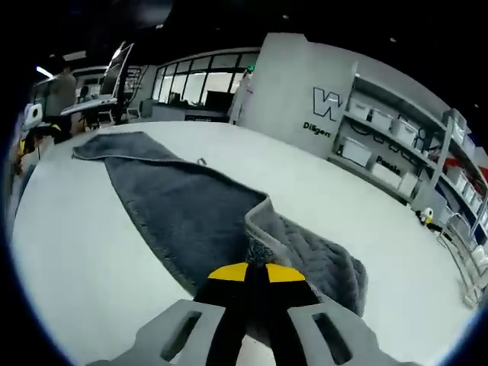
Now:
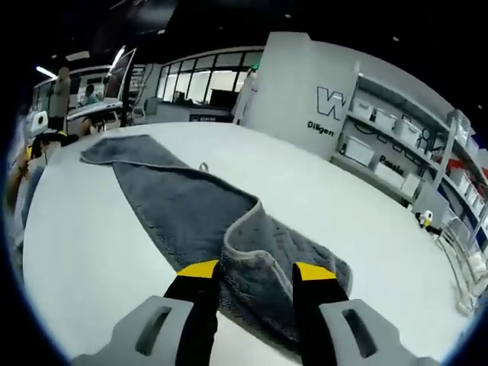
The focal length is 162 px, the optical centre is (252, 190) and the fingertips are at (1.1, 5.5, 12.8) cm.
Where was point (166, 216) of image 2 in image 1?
[162, 212]
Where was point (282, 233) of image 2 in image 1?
[292, 232]
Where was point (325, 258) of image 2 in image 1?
[341, 256]
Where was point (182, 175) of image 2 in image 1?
[179, 170]
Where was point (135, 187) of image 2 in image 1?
[127, 183]
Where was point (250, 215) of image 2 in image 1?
[257, 211]
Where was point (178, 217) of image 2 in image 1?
[176, 214]
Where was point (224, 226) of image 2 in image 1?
[230, 224]
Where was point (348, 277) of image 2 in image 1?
[363, 276]
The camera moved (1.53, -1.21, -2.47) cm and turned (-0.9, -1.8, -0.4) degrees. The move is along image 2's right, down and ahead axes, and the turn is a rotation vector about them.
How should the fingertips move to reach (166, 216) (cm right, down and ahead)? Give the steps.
Match in image 1: (162, 212)
Lens distortion: too large to triangulate
Depth: about 18.9 cm
Right of the camera: about -11.3 cm
Down from the camera: about 3.4 cm
From the fingertips = (right, down, depth) - fingertips = (-11.3, 3.4, 18.9) - (1.1, 5.5, 12.8) = (-12.4, -2.1, 6.1) cm
Between the fingers? no
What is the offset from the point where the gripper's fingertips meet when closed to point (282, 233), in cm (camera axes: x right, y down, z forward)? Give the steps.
Match in image 1: (292, 232)
Lens distortion: small
With the camera's turn undone = (292, 232) rotated by (0.9, 1.8, 0.4) degrees = (297, 230)
Shift in x = 297 - 282 = 15 px
Pixels from centre = 297 - 252 = 45 px
Depth = (focal length * move right - pixels from centre * move ahead) / shift = (162 * 1.53 - 45 * (-2.47)) / 15 = (247.86 - (-111.15)) / 15 = 359.01 / 15 = 23.9 cm
Right of the camera: about 4.6 cm
Down from the camera: about 6.7 cm
From the fingertips = (right, down, depth) - fingertips = (4.6, 6.7, 23.9) - (1.1, 5.5, 12.8) = (3.5, 1.2, 11.1) cm
Between the fingers? no
